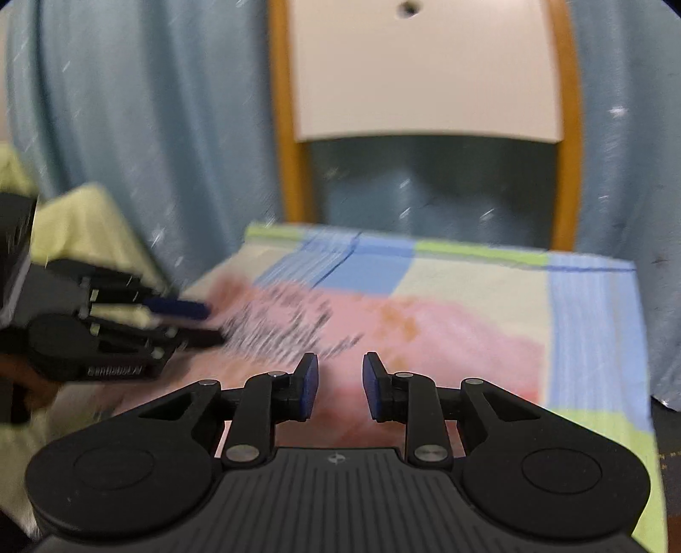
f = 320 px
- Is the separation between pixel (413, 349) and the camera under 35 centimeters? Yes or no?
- Yes.
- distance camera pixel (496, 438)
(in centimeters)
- Somewhere near 5.9 centimeters.
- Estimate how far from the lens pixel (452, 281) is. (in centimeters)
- Approximately 28.8 centimeters.
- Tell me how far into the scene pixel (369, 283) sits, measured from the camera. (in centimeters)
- Estimated at 30.3 centimeters.
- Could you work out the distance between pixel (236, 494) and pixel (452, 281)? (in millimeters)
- Looks like 276 millimeters.
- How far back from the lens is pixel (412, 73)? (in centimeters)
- Its depth is about 28.1 centimeters.
